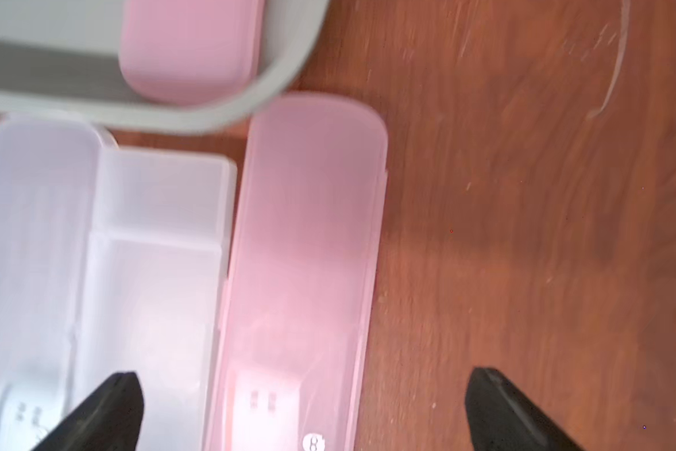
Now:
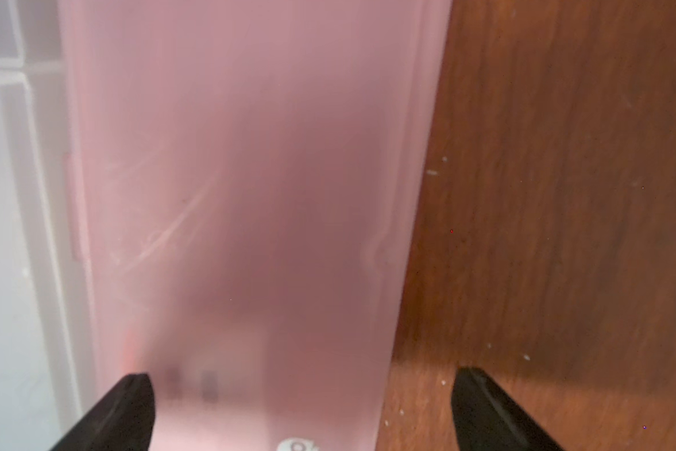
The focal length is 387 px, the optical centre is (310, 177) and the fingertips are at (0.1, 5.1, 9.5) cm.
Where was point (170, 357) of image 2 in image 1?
[255, 384]
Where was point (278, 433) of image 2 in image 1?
[304, 430]
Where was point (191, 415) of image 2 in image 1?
[260, 423]
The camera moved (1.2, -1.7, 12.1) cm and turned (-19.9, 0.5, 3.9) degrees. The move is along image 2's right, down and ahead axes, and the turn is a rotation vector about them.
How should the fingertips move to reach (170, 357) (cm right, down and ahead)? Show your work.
In image 1: (255, 384)
Lens distortion: small, but non-square pixels can throw off triangulation
Depth ~ 10.0 cm
Right of the camera ~ -3.6 cm
Down from the camera ~ 4.3 cm
Offset = (right, down, depth) - fingertips = (-3.6, 4.3, 10.0) - (0.1, 5.1, 9.5) = (-3.7, -0.8, 0.5) cm
Would the fingertips close on that exact spot? maybe
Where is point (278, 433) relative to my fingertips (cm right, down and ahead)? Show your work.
In image 1: (304, 430)
Lens distortion: small
Without the rotation = (304, 430) rotated by (19.9, -0.5, -3.9) degrees = (312, 268)
Disparity in y = 268 - 433 = -165 px
Pixels from centre = 268 - 177 = 91 px
Depth = (focal length * move down - pixels from centre * move ahead) / disparity = (387 * (-1.7) - 91 * 12.1) / (-165) = (-657.9 - 1101.1) / (-165) = -1759 / (-165) = 10.7 cm
Right of the camera ~ -0.9 cm
Down from the camera ~ 6.6 cm
Offset = (right, down, depth) - fingertips = (-0.9, 6.6, 10.7) - (0.1, 5.1, 9.5) = (-1.0, 1.5, 1.2) cm
Would the fingertips close on that exact spot? no
